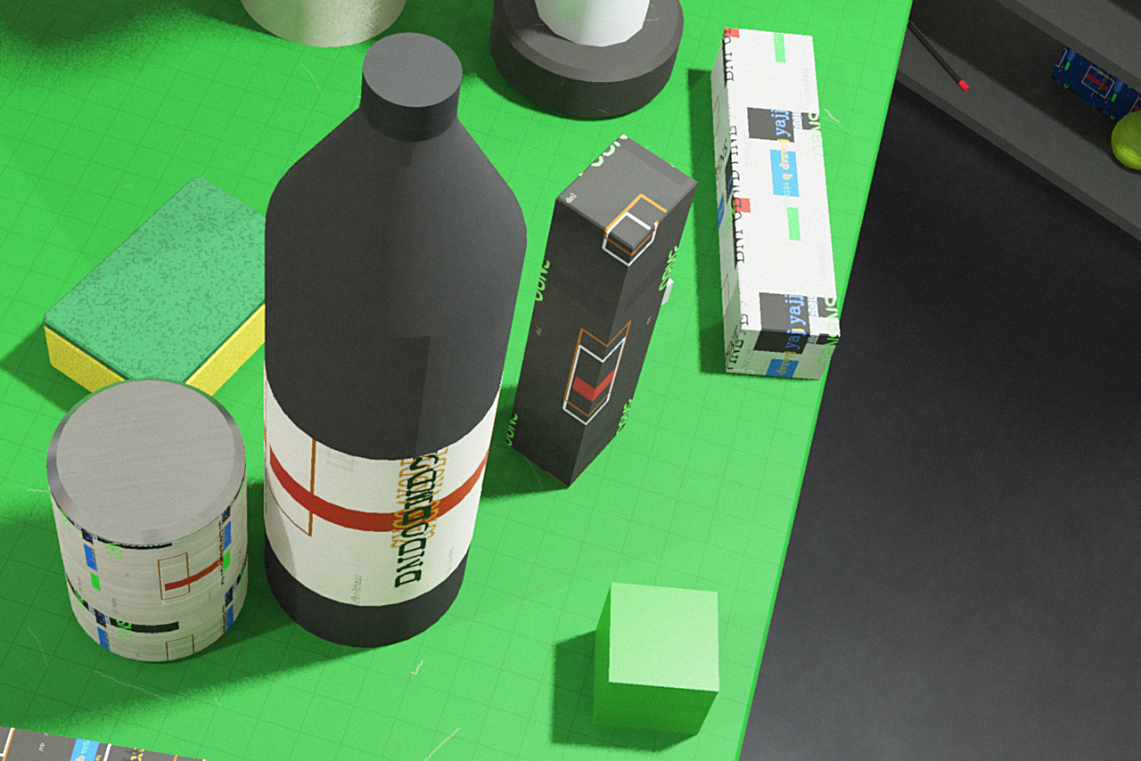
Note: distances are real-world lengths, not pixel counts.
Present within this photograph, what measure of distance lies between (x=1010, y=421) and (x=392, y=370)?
4.686 feet

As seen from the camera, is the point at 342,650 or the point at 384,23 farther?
the point at 384,23

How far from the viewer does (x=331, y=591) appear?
0.76 metres

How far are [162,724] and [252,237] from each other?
22.8 centimetres

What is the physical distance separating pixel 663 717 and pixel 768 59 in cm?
36.4

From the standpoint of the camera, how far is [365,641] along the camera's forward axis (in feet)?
2.60

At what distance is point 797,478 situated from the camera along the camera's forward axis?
875 millimetres

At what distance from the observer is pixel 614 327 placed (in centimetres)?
75.3

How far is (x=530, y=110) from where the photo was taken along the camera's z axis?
0.98m

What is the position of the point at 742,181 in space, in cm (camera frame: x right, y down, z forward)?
(8.5, -9.8, 92.1)

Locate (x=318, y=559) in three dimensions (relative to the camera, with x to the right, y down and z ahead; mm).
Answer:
(-99, 71, 741)

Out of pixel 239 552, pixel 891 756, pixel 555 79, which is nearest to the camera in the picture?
pixel 239 552

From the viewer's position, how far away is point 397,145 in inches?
22.52

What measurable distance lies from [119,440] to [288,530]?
2.99 inches

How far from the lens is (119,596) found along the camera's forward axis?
73.0 centimetres

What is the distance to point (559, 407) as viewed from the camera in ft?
2.67

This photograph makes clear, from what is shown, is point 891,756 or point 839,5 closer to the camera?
point 839,5
